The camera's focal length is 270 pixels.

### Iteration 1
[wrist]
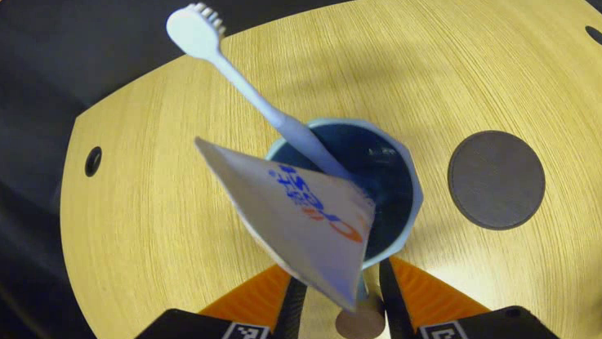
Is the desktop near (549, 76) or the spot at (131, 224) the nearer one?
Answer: Pretty sure it's the desktop near (549, 76).
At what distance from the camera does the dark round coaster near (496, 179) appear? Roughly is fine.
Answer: Its depth is about 200 mm.

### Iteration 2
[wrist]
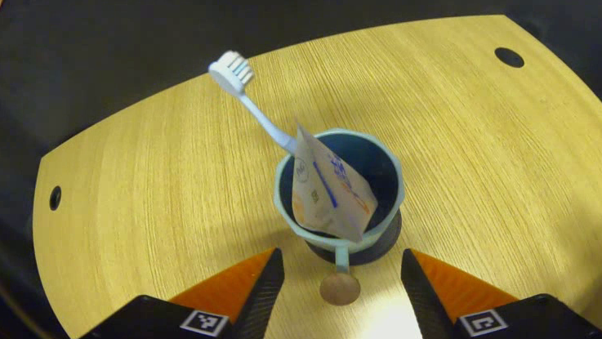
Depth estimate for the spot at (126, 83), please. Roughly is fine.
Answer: Estimated at 366 mm.
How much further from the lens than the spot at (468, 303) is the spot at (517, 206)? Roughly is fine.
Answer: Looks like 164 mm.
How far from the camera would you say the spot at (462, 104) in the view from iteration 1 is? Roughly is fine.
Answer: Around 227 mm.
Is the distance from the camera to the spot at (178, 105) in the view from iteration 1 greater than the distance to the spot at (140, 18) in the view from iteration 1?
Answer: yes
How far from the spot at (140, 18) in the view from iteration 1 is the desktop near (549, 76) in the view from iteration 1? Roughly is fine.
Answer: My estimate is 539 mm.
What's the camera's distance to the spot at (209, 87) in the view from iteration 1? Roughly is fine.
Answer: Its depth is about 341 mm.
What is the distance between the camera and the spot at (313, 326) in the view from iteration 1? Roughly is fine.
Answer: About 220 mm from the camera.
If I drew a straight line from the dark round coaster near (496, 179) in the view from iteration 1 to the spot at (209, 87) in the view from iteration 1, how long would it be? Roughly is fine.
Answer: Just about 377 mm.
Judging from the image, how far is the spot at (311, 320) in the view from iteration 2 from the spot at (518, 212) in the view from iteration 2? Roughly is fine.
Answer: Just about 285 mm.
